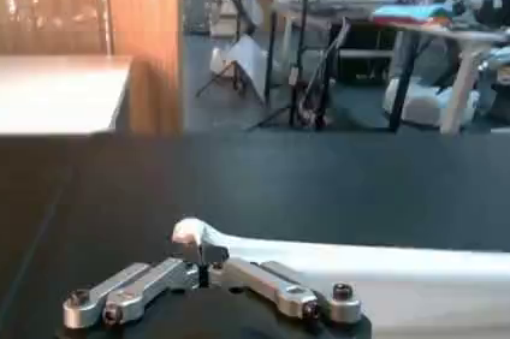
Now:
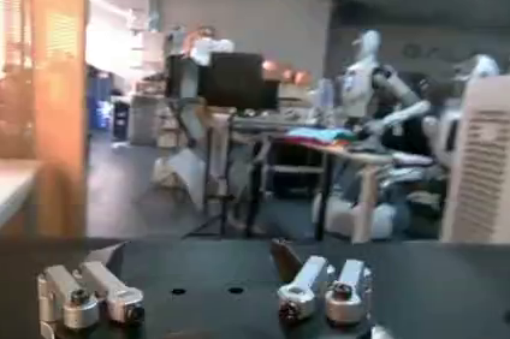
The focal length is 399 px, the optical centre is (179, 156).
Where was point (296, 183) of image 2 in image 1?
[364, 69]
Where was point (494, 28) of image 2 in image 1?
out of view
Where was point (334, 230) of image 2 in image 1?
[411, 118]
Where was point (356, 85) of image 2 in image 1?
out of view
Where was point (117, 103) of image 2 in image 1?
out of view
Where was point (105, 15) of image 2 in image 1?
out of view
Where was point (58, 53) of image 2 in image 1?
out of view
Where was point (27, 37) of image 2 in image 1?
out of view
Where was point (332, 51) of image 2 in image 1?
out of view
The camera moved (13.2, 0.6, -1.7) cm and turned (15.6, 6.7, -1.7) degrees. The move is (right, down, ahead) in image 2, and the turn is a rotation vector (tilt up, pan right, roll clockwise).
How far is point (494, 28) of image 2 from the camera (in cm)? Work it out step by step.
Same point in image 1: out of view, so can't triangulate
Depth by eye: about 645.7 cm
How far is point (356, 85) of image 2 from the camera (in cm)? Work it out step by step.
Same point in image 1: out of view, so can't triangulate
Depth by eye: about 299.4 cm
